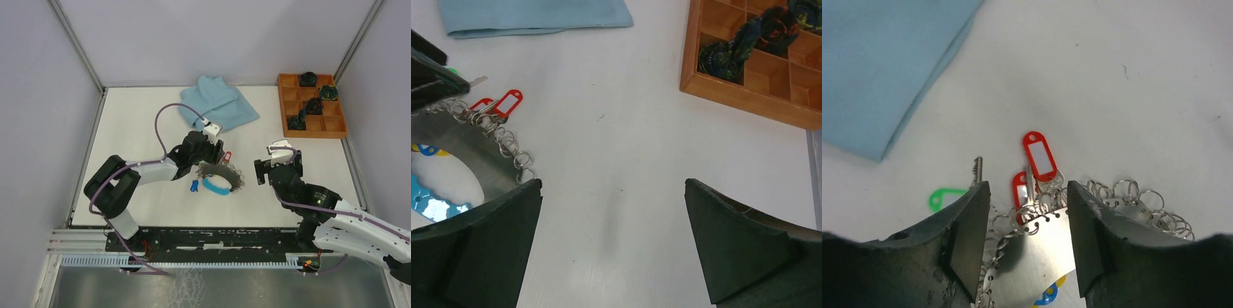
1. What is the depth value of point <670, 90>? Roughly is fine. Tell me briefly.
About 16in.
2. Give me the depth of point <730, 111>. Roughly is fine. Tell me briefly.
That's 17in.
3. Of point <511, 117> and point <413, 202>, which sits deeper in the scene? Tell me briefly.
Looks like point <511, 117>.
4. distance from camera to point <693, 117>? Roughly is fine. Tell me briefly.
The depth is 16in.
